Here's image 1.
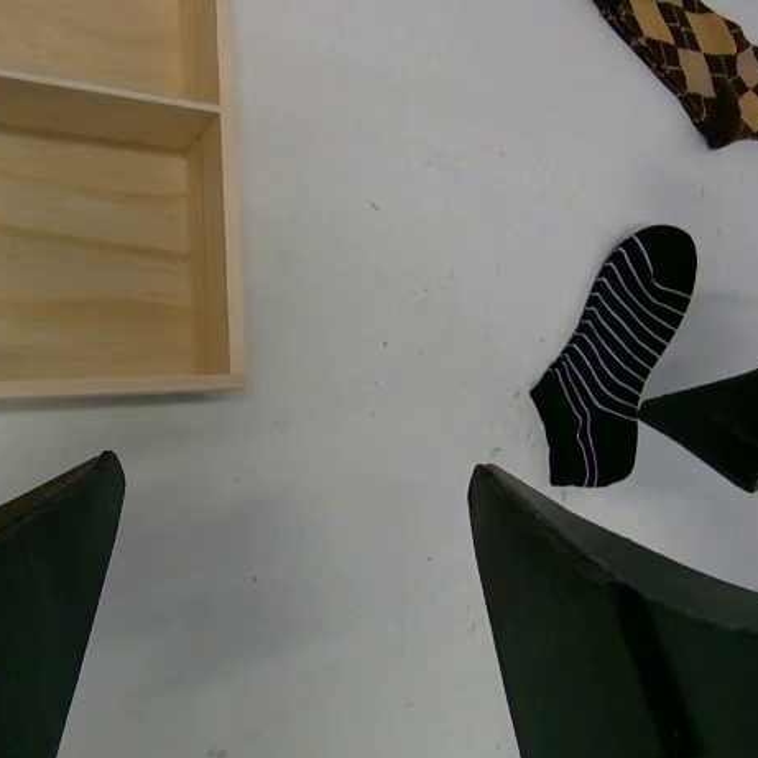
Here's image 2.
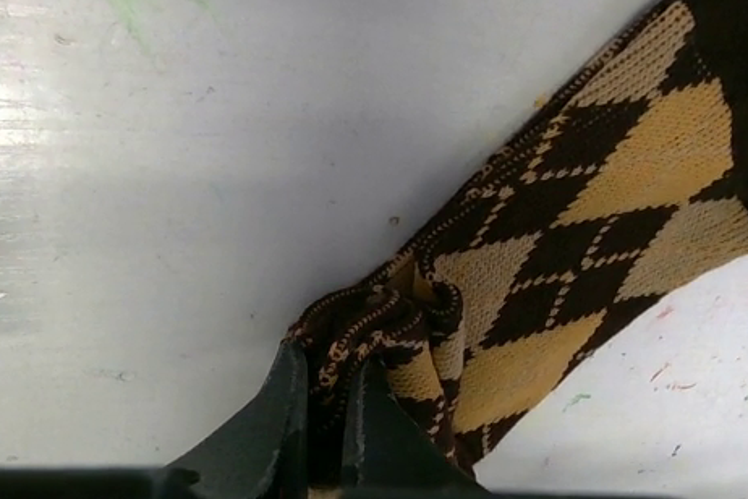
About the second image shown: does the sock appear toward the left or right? Right
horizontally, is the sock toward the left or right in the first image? Right
